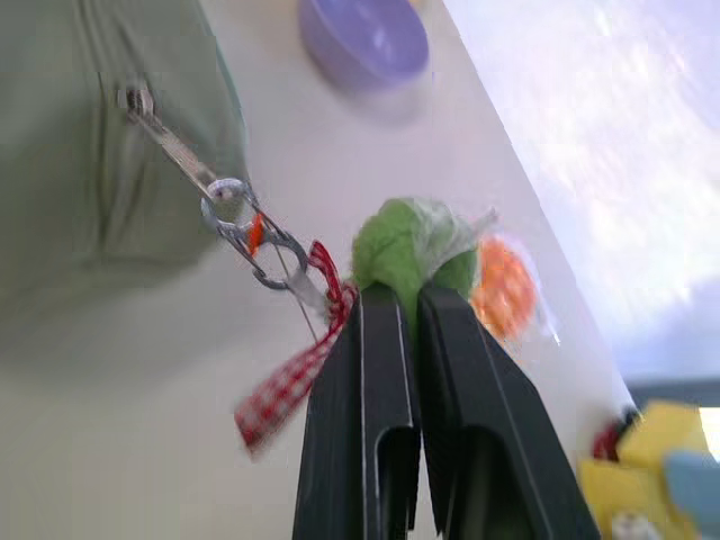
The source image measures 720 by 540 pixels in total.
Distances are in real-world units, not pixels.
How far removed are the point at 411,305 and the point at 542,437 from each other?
0.108ft

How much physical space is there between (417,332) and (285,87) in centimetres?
34.0

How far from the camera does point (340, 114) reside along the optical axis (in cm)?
40.7

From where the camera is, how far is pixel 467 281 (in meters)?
0.109

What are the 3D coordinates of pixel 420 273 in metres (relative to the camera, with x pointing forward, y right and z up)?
(0.092, 0.014, -0.001)

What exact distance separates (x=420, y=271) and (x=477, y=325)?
21 mm

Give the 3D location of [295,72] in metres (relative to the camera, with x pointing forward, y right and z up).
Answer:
(0.382, -0.051, 0.170)

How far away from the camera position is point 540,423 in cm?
6.1

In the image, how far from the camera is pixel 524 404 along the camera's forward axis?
63 mm

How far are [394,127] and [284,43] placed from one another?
5.31 inches

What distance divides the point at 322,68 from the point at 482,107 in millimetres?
282

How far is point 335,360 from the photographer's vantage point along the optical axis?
7.0 cm

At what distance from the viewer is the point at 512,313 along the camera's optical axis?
458mm

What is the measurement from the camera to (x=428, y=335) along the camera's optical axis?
0.075 meters

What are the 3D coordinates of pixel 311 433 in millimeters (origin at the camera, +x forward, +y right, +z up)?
(62, -6, -23)

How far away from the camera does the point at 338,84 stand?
16.25 inches

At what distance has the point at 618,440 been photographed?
51.2 cm
